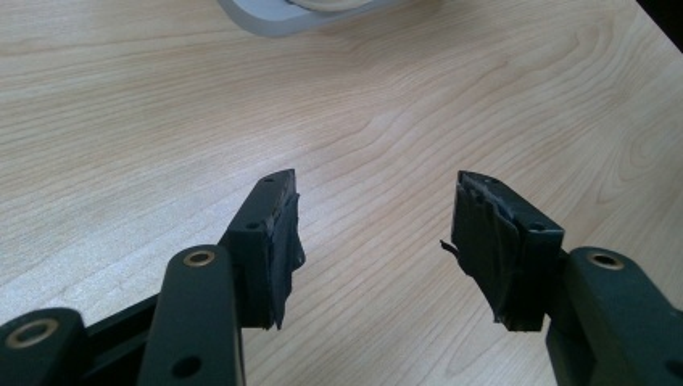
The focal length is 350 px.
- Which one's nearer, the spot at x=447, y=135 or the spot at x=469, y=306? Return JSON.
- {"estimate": "spot at x=469, y=306"}
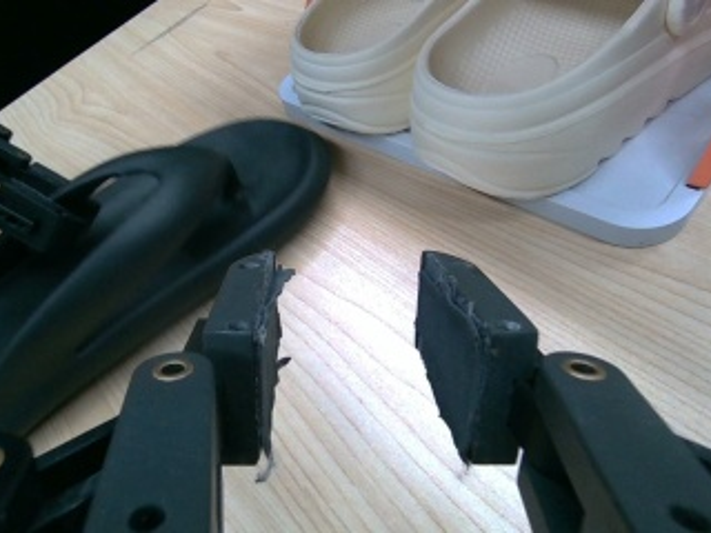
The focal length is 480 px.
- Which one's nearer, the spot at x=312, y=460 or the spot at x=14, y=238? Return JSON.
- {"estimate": "spot at x=312, y=460"}
